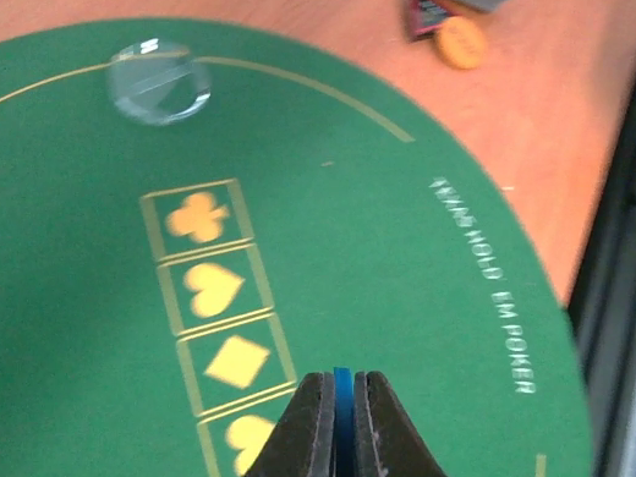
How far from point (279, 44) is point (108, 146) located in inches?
5.90

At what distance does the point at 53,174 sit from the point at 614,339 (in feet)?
1.340

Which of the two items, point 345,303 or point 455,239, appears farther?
point 455,239

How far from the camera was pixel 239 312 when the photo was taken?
0.285 m

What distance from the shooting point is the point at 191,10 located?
0.352 meters

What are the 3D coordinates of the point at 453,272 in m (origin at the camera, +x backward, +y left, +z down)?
(-0.336, -0.096, 0.024)

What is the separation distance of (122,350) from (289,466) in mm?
227

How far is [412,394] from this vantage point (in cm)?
29.7

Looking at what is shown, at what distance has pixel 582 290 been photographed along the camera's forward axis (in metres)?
0.369

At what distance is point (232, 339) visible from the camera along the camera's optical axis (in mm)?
279

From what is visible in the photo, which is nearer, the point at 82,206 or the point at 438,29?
the point at 82,206

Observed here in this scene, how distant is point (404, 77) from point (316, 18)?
0.086 m

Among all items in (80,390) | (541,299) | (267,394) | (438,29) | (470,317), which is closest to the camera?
(80,390)

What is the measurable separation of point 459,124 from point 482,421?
229mm

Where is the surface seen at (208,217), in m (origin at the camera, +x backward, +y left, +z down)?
(-0.300, 0.068, -0.013)

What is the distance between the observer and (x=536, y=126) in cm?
41.6

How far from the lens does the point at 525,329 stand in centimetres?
33.8

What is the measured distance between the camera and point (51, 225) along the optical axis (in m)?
0.272

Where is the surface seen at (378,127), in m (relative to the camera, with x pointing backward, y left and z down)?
(-0.361, -0.046, -0.084)

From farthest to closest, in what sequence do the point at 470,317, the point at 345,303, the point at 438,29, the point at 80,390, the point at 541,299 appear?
the point at 438,29 > the point at 541,299 > the point at 470,317 > the point at 345,303 > the point at 80,390

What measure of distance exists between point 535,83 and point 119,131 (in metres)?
0.362

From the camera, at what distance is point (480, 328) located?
1.074 feet

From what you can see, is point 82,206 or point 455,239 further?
point 455,239
